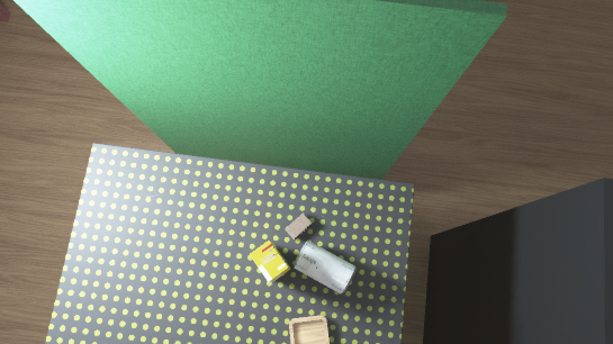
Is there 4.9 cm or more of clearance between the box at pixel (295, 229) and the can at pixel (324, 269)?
no
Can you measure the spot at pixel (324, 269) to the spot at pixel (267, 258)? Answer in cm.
12.7 cm
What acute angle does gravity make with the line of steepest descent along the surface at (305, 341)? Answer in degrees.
90 deg
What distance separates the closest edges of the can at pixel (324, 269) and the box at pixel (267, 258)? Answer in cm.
0.8 cm
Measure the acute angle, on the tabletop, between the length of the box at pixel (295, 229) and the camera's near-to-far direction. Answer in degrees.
48 deg
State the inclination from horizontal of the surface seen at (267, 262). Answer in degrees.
0 deg
